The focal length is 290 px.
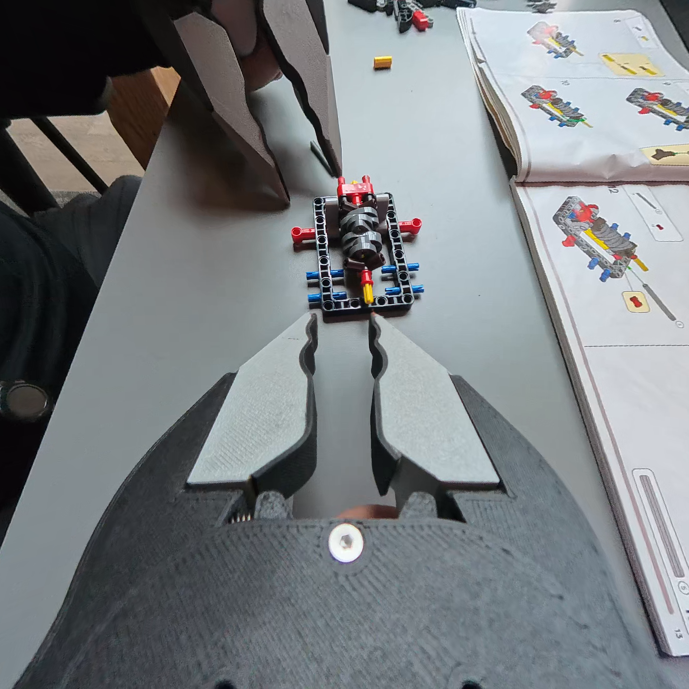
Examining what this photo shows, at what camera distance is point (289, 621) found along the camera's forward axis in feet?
0.14

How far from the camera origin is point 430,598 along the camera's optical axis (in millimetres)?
44

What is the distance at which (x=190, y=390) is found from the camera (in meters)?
0.16

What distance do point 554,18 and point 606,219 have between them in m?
0.28

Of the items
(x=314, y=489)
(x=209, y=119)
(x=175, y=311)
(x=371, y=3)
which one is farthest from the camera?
(x=371, y=3)

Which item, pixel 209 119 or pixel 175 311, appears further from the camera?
pixel 209 119

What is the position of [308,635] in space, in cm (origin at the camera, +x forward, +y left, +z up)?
(4.0, 0.5, -4.0)

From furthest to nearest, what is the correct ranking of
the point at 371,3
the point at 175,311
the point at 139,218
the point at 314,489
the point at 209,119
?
1. the point at 371,3
2. the point at 209,119
3. the point at 139,218
4. the point at 175,311
5. the point at 314,489

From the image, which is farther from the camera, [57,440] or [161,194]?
[161,194]

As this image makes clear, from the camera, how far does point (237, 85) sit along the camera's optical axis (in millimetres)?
170

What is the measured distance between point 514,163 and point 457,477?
10.37 inches

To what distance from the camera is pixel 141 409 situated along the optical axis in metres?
0.16

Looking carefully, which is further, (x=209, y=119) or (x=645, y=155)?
(x=209, y=119)

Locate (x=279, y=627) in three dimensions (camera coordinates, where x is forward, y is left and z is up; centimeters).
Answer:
(4.1, 0.9, -4.0)

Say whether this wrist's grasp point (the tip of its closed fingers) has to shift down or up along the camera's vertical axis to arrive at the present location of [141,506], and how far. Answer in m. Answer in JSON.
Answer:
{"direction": "down", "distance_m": 0.047}

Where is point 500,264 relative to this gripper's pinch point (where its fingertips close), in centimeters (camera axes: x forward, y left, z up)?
(4.0, -10.4, 3.9)

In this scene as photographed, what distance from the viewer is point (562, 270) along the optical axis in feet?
0.61

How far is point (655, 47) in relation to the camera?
28.8 centimetres

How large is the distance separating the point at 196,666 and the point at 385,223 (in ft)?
0.66

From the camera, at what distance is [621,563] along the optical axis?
0.431ft

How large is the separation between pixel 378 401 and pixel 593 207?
236 millimetres

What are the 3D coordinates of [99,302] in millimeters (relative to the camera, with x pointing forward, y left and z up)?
(181, 153, 26)

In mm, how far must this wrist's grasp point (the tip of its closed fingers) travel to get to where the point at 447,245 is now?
100

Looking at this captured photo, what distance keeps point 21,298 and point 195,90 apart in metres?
0.20

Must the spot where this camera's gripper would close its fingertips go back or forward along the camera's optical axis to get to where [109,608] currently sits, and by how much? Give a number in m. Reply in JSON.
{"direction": "back", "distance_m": 0.107}

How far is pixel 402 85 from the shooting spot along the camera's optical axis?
0.27 metres

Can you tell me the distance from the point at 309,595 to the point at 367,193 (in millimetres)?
190
